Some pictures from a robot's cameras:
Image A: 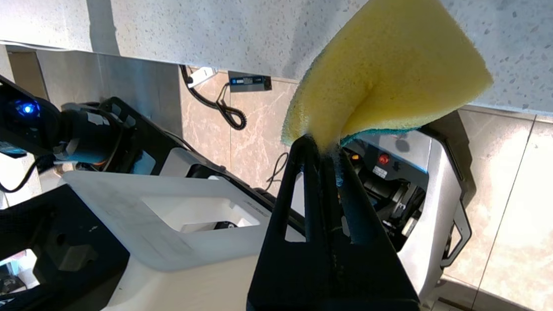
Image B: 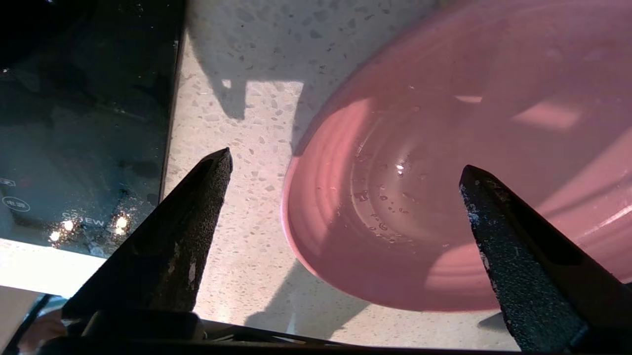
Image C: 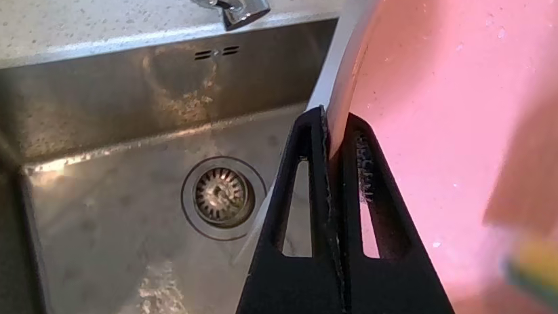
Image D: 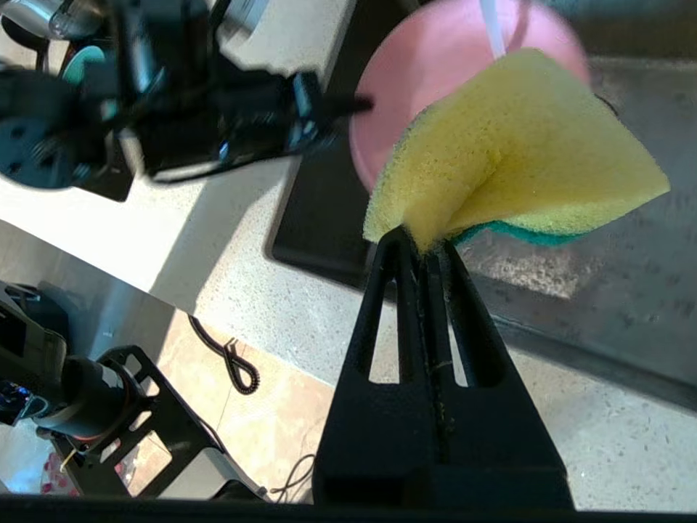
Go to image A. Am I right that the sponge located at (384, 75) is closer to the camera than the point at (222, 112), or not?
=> Yes.
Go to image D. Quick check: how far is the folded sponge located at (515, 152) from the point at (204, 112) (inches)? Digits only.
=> 10.5
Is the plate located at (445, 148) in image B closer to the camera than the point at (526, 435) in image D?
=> No.
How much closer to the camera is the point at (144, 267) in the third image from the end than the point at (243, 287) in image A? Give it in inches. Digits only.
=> 9.3
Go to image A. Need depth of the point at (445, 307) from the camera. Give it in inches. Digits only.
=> 45.8
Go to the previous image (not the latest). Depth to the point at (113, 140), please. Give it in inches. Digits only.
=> 22.9
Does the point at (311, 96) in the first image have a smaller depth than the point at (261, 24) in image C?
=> Yes.
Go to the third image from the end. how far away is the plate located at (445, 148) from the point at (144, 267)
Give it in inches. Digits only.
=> 4.7
